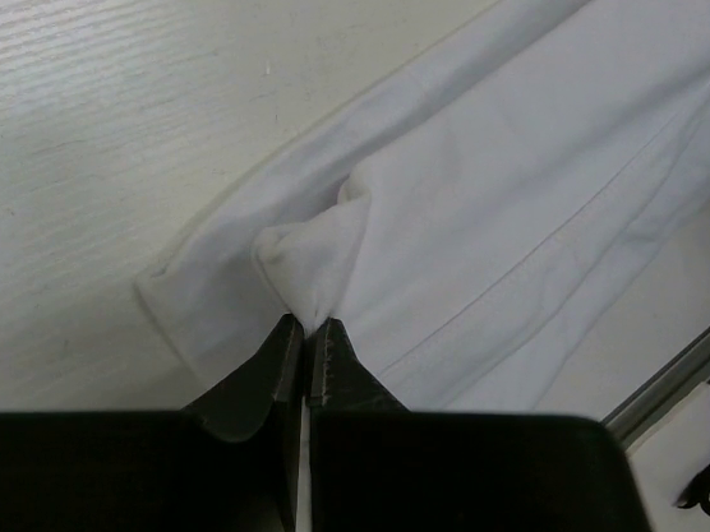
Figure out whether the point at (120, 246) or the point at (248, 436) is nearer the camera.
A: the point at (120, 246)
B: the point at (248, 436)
B
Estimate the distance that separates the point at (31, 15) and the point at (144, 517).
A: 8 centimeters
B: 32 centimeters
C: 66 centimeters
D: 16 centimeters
D
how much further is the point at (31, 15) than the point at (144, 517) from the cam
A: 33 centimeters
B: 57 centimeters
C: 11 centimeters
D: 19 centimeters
C
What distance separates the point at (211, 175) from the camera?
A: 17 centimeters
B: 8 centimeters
A
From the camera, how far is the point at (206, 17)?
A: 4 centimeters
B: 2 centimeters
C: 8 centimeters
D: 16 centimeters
D
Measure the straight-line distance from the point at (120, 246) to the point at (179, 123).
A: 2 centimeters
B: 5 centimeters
B
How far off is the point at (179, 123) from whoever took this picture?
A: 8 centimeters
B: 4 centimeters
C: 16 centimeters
C
